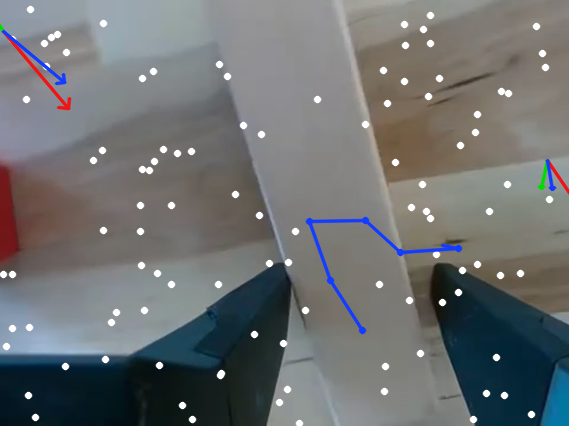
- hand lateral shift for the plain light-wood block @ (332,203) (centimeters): 1.1 to the left
